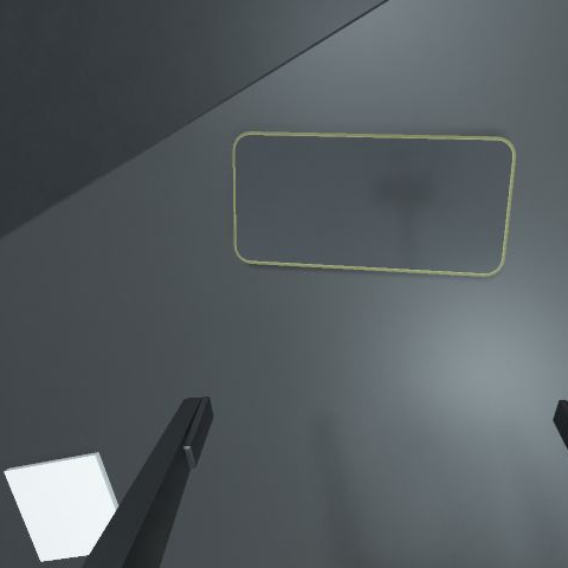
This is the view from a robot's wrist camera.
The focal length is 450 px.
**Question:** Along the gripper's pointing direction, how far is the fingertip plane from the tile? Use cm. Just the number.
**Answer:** 9.3

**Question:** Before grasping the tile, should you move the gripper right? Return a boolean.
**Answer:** False

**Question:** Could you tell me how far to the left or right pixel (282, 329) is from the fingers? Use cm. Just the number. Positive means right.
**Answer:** -5.1

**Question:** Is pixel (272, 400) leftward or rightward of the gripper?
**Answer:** left

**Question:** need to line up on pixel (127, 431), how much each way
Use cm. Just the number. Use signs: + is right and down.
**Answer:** (-15.7, +13.5)

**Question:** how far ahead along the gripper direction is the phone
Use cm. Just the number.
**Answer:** 13.4

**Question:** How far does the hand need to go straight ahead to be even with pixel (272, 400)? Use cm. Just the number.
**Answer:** 10.9

